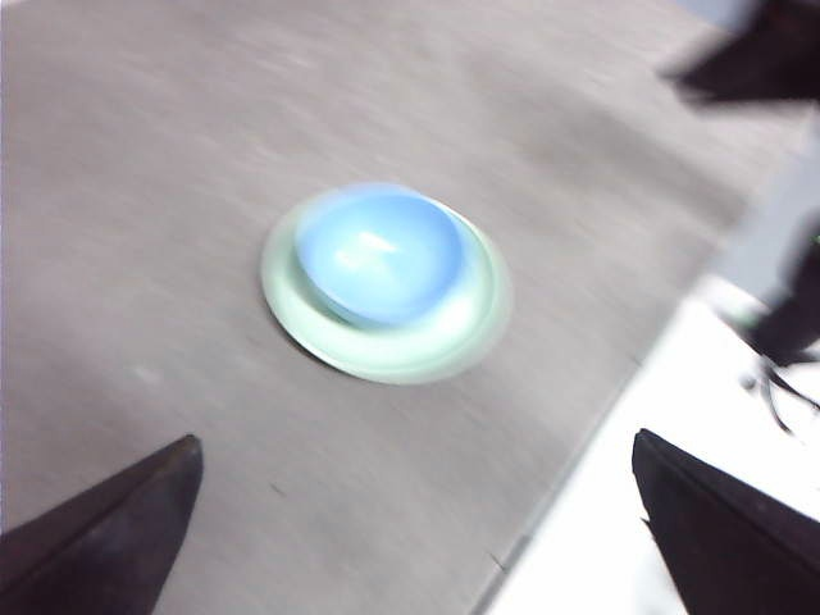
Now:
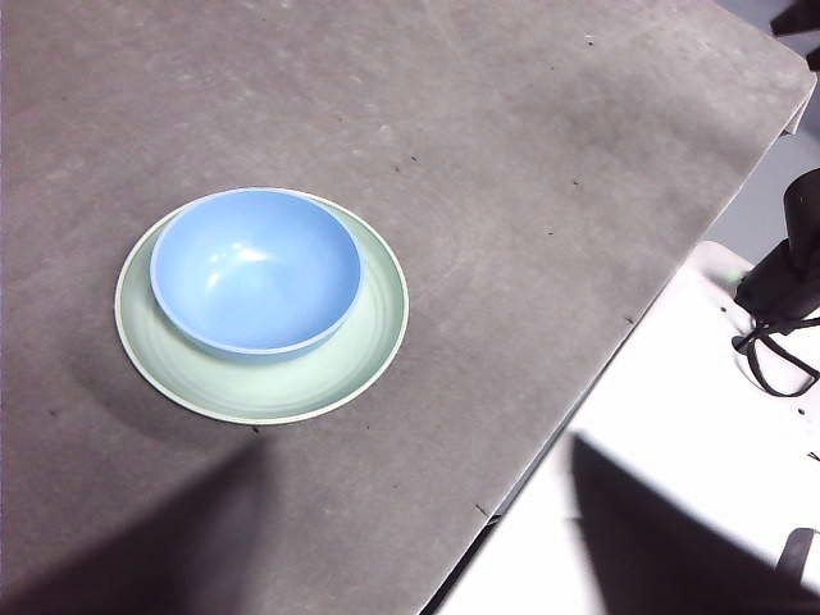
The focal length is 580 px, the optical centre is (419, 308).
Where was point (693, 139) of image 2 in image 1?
[698, 173]
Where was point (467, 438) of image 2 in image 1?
[483, 485]
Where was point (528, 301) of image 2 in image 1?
[539, 346]
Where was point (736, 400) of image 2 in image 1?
[742, 437]
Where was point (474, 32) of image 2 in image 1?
[481, 78]
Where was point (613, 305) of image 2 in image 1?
[619, 346]
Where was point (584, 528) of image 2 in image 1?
on the gripper
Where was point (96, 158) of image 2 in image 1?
[133, 226]
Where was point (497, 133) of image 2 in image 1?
[506, 180]
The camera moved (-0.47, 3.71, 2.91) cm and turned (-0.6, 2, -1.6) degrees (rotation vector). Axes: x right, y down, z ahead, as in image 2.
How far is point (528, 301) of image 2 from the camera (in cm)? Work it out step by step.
Same point in image 1: (539, 346)
Lens distortion: small
Corrected for the turn = (539, 346) rotated by (0.6, -2, 1.6) degrees = (517, 343)
Disparity in y = 343 - 301 = 42 px
Pixels from centre = 343 - 308 = 35 px
Depth = (focal length × move down - pixels from centre × move ahead) / disparity = (580 × 3.71 - 35 × 2.91) / 42 = (2151.8 - 101.85) / 42 = 2049.95 / 42 = 48.8 cm
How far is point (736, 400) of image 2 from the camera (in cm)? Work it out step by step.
Same point in image 1: (742, 437)
Lens distortion: small
Corrected for the turn = (742, 437) rotated by (0.6, -2, 1.6) degrees = (712, 437)
Disparity in y = 437 - 400 = 37 px
Pixels from centre = 437 - 308 = 129 px
Depth = (focal length × move down - pixels from centre × move ahead) / disparity = (580 × 3.71 - 129 × 2.91) / 37 = (2151.8 - 375.39) / 37 = 1776.41 / 37 = 48.0 cm
